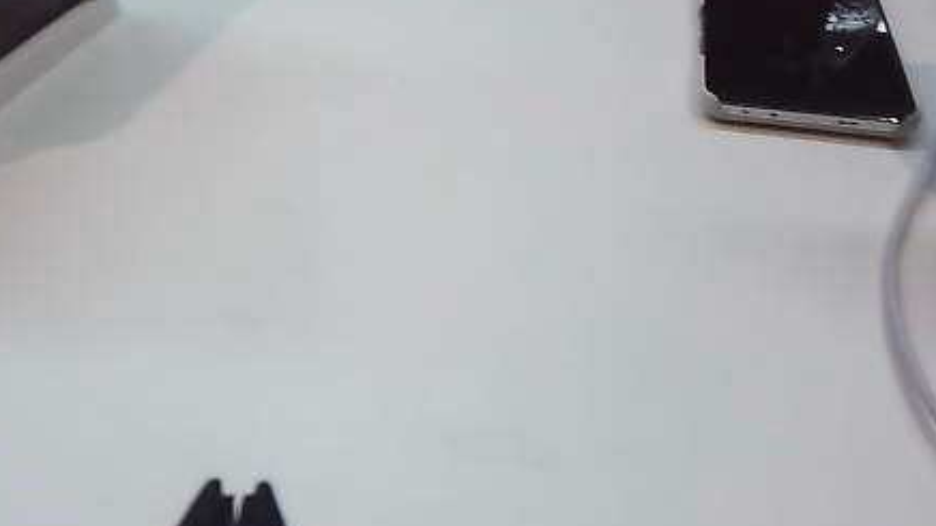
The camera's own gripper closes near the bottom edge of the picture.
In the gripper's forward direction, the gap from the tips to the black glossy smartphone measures 12.9 in.
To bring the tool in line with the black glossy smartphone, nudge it right.
